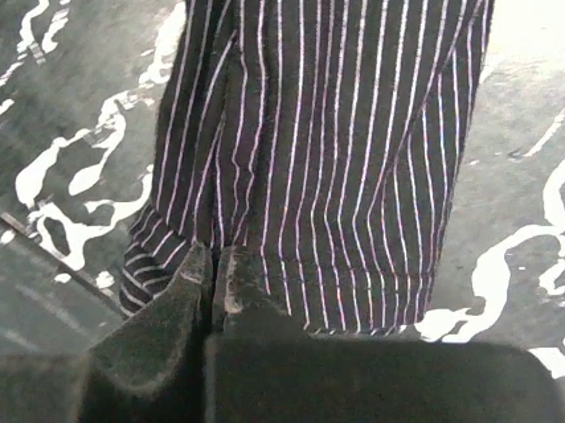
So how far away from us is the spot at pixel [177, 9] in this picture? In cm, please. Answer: 17.4 cm.
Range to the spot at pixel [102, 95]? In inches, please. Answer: 7.4 in.
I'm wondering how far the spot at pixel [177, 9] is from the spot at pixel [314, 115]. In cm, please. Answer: 5.5 cm.
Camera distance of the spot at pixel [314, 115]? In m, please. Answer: 0.188 m.
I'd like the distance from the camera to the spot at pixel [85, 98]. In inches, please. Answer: 7.4 in.
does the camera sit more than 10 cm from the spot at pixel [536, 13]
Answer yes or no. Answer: Yes.
